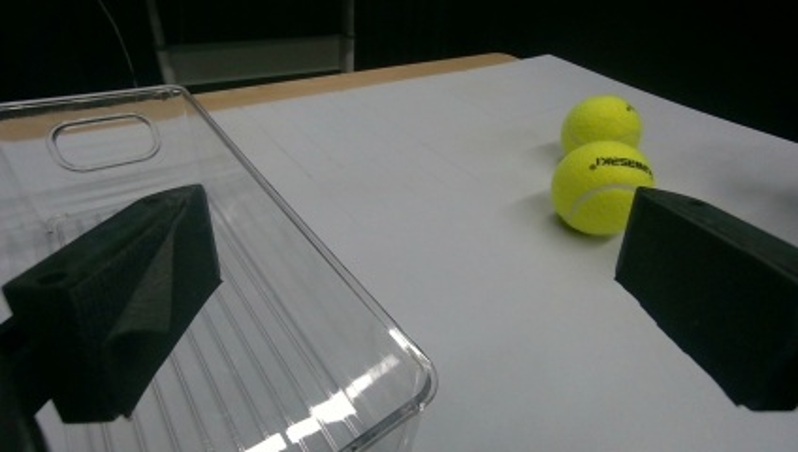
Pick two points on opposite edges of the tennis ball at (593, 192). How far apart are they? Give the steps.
Real span ≈ 6.6 cm
Opposite edges: (572, 224), (626, 143)
Apparent span = √((626 − 572)² + (224 − 143)²) = 97 px
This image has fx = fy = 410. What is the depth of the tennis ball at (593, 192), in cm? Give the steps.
Depth = focal length × real span / apparent span = 410 × 6.6 / 97 = 27.9 cm
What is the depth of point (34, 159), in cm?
24.2
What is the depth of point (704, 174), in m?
0.401
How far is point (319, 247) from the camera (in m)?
0.156
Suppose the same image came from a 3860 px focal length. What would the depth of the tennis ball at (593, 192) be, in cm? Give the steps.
Depth = focal length × real span / apparent span = 3860 × 6.6 / 97 = 262.6 cm
